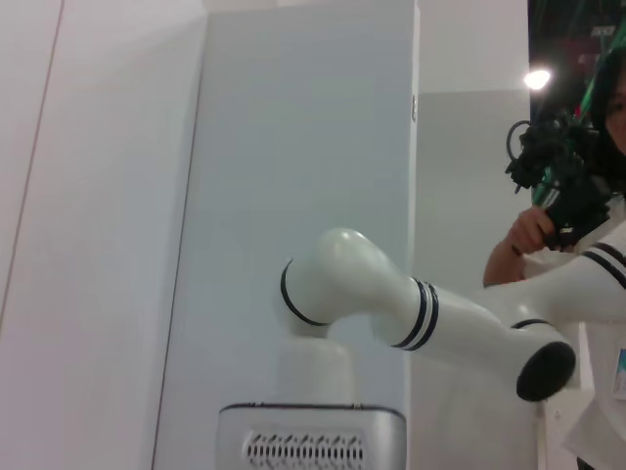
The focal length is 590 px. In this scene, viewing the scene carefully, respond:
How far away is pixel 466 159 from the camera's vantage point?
218.2 centimetres

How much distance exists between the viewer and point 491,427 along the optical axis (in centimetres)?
178.1

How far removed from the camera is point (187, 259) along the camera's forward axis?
101.6 centimetres

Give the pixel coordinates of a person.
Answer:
(529, 231)

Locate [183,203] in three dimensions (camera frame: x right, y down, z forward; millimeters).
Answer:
(-215, -60, 1042)

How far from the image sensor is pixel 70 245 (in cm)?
73.3

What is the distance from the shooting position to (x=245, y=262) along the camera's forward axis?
3.272 feet

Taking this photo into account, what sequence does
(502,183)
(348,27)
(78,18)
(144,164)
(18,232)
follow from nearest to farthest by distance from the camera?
(18,232)
(78,18)
(144,164)
(348,27)
(502,183)

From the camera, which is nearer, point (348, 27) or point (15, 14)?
point (15, 14)

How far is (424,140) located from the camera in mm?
2237

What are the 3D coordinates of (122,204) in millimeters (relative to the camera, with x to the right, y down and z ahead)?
(-261, -48, 851)

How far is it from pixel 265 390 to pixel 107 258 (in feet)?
1.040

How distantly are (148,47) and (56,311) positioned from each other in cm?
44.9

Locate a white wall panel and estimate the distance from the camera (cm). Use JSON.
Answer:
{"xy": [294, 147], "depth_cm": 104.5}

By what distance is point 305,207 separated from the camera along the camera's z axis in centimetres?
100.9

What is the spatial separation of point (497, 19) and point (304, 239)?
5.701ft

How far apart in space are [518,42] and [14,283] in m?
2.127

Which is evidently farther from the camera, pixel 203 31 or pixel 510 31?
pixel 510 31

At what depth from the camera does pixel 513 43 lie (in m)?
2.275
